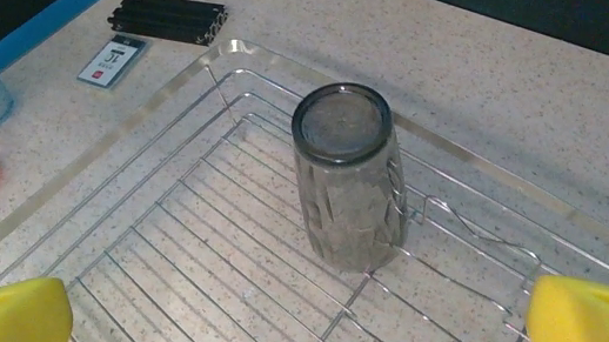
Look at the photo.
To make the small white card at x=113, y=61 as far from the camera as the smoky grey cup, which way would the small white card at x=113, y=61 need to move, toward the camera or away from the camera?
toward the camera
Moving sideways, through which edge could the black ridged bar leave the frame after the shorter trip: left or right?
left
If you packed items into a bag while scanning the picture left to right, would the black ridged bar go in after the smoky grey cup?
no
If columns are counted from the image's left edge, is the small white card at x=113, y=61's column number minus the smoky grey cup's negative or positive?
negative
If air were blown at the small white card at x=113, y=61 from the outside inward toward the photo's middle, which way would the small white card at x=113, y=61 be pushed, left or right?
right
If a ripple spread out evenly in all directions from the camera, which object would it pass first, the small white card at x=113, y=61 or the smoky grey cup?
the smoky grey cup
